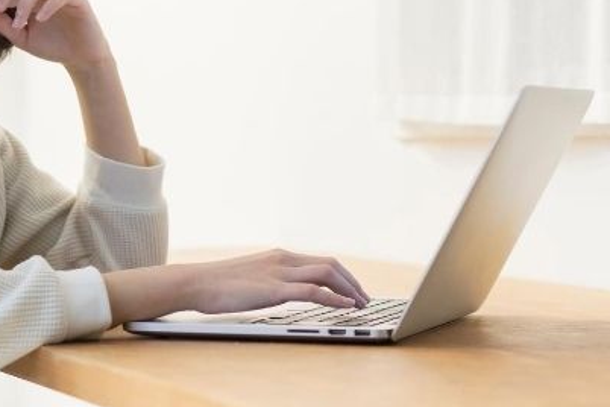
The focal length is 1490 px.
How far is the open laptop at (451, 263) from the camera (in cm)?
114.5
